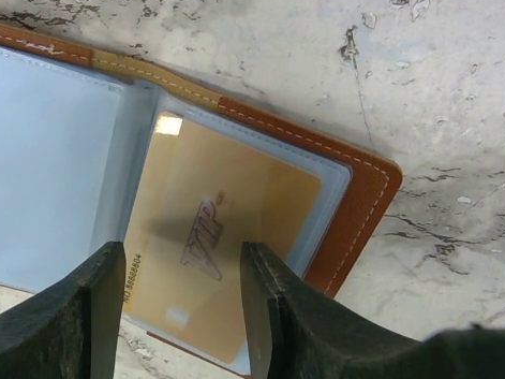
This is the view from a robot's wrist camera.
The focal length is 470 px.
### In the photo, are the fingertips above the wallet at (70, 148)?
no

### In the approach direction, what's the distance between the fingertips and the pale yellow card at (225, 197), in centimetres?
1.2 cm

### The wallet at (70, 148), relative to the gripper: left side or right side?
left

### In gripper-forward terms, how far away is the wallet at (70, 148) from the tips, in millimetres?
25 mm

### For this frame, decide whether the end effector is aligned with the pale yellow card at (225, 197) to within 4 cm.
yes

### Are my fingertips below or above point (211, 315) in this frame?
above

